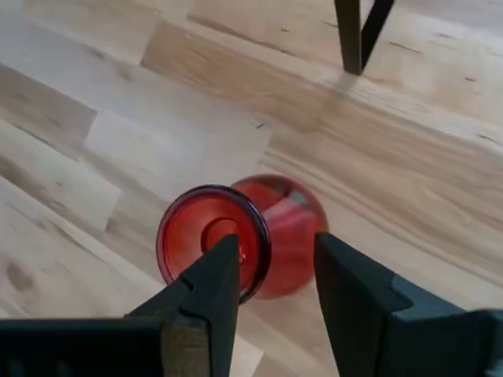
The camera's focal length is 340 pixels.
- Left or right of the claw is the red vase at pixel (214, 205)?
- Left.
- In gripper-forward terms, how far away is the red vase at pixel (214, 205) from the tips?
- 1.2 centimetres.
